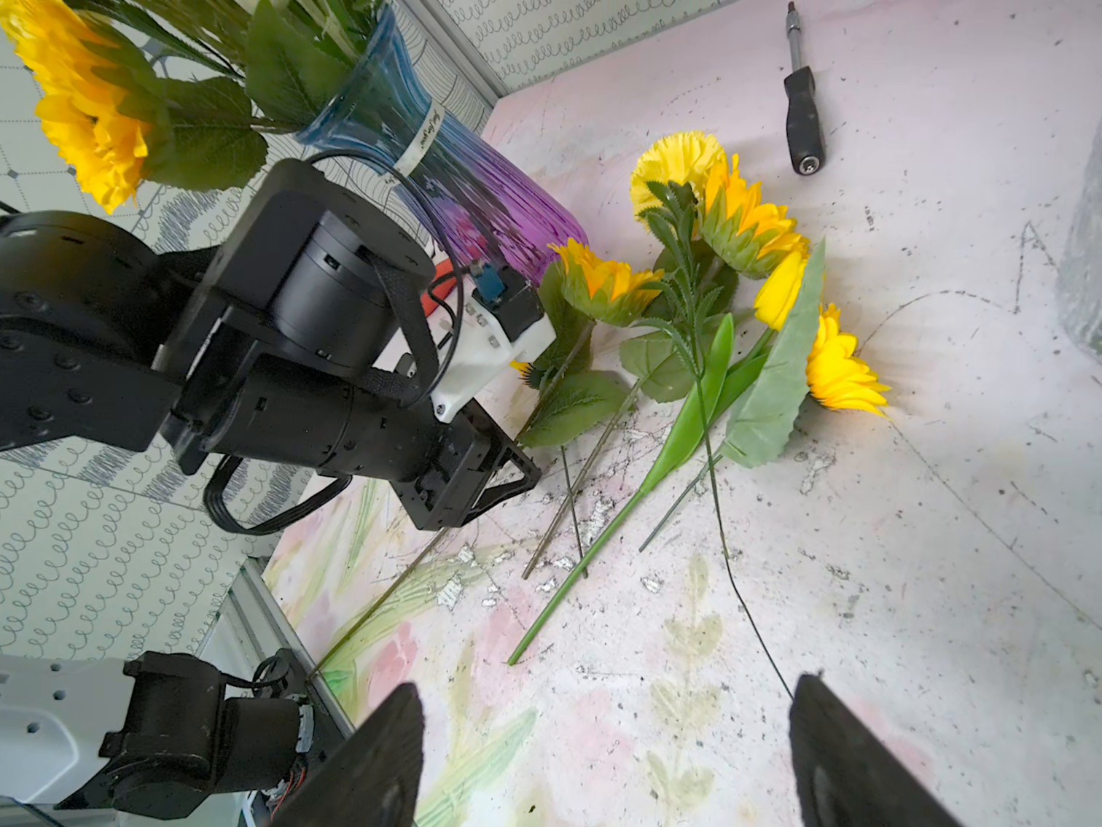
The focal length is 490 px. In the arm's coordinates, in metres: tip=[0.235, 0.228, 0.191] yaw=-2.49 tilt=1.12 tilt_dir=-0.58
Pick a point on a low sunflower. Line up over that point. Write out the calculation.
Low sunflower: at (614, 293)
Going straight down, the gripper lands at: (823, 736)
Gap right in the picture ~ -0.060 m
Gap up in the picture ~ 0.225 m
Picture right, in the arm's axes = (cos(yaw), sin(yaw)) = (cos(-2.49), sin(-2.49)) = (-0.795, -0.606)
Picture up, in the arm's axes = (-sin(yaw), cos(yaw)) = (0.606, -0.795)
Move = gap right * picture right + gap up * picture up = -0.060 * (-0.795, -0.606) + 0.225 * (0.606, -0.795) = (0.184, -0.143) m
Goal = tip + move = (0.235, 0.228) + (0.184, -0.143) = (0.419, 0.085) m
Distance to move = sqrt(0.184**2 + (-0.143)**2) = 0.233 m
Lined up before the move (within 0.02 m)? 0.233 >= 0.02, so no
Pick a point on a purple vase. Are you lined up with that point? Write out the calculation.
Purple vase: at (501, 220)
Going straight down, the gripper lands at: (823, 736)
Gap right in the picture ~ -0.144 m
Gap up in the picture ~ 0.321 m
Picture right, in the arm's axes = (cos(yaw), sin(yaw)) = (cos(-2.49), sin(-2.49)) = (-0.795, -0.606)
Picture up, in the arm's axes = (-sin(yaw), cos(yaw)) = (0.606, -0.795)
Move = gap right * picture right + gap up * picture up = -0.144 * (-0.795, -0.606) + 0.321 * (0.606, -0.795) = (0.309, -0.168) m
Goal = tip + move = (0.235, 0.228) + (0.309, -0.168) = (0.544, 0.060) m
Distance to move = sqrt(0.309**2 + (-0.168)**2) = 0.352 m
Lined up (within 0.02 m)? 0.352 >= 0.02, so no
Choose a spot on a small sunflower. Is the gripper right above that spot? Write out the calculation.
Small sunflower: at (847, 387)
Going straight down, the gripper lands at: (823, 736)
Gap right in the picture ~ 0.051 m
Gap up in the picture ~ 0.135 m
Picture right, in the arm's axes = (cos(yaw), sin(yaw)) = (cos(-2.49), sin(-2.49)) = (-0.795, -0.606)
Picture up, in the arm's axes = (-sin(yaw), cos(yaw)) = (0.606, -0.795)
Move = gap right * picture right + gap up * picture up = 0.051 * (-0.795, -0.606) + 0.135 * (0.606, -0.795) = (0.041, -0.138) m
Goal = tip + move = (0.235, 0.228) + (0.041, -0.138) = (0.276, 0.090) m
Distance to move = sqrt(0.041**2 + (-0.138)**2) = 0.144 m
Lined up (within 0.02 m)? 0.144 >= 0.02, so no
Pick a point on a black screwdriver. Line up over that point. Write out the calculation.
Black screwdriver: at (803, 119)
Going straight down, the gripper lands at: (823, 736)
Gap right in the picture ~ 0.071 m, ignoring height (the point only appears left of the landing spot because of the viewpoint)
Gap up in the picture ~ 0.339 m
Picture right, in the arm's axes = (cos(yaw), sin(yaw)) = (cos(-2.49), sin(-2.49)) = (-0.795, -0.606)
Picture up, in the arm's axes = (-sin(yaw), cos(yaw)) = (0.606, -0.795)
Move = gap right * picture right + gap up * picture up = 0.071 * (-0.795, -0.606) + 0.339 * (0.606, -0.795) = (0.149, -0.313) m
Goal = tip + move = (0.235, 0.228) + (0.149, -0.313) = (0.384, -0.085) m
Distance to move = sqrt(0.149**2 + (-0.313)**2) = 0.347 m
Lined up before the move (within 0.02 m)? 0.347 >= 0.02, so no
